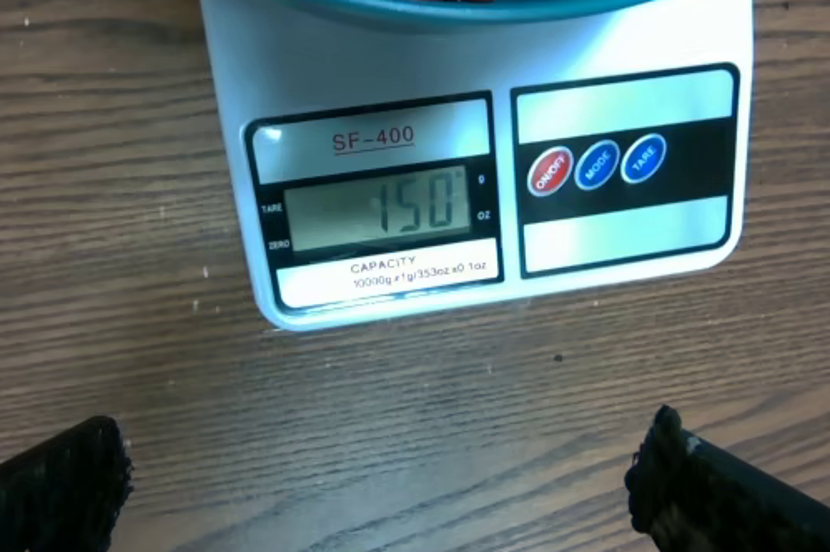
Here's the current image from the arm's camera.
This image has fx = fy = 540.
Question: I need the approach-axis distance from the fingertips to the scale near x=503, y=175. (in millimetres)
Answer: 79 millimetres or so.

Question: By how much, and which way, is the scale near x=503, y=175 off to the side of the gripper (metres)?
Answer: Around 0.03 metres right.

